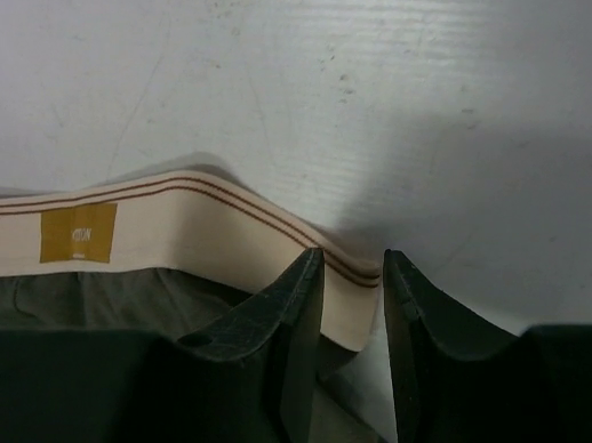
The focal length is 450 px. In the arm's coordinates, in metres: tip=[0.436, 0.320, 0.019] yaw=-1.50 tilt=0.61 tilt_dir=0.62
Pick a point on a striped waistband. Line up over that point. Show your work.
Striped waistband: pixel (197, 225)
Spot straight below the gripper: (348, 251)
Gap right in the picture ≈ -0.059 m
Gap up in the picture ≈ 0.002 m
Picture right, in the arm's axes = (cos(yaw), sin(yaw)) = (cos(-1.50), sin(-1.50)) = (0.071, -0.997)
Picture up, in the arm's axes = (-sin(yaw), cos(yaw)) = (0.997, 0.071)
Move = gap right * picture right + gap up * picture up = -0.059 * (0.071, -0.997) + 0.002 * (0.997, 0.071) = (-0.002, 0.059) m
Target = tip + move = (0.436, 0.320) + (-0.002, 0.059) = (0.434, 0.379) m
Distance to move = sqrt((-0.002)^2 + 0.059^2) = 0.059 m
Already lined up (within 0.02 m)? 0.059 >= 0.02, so no
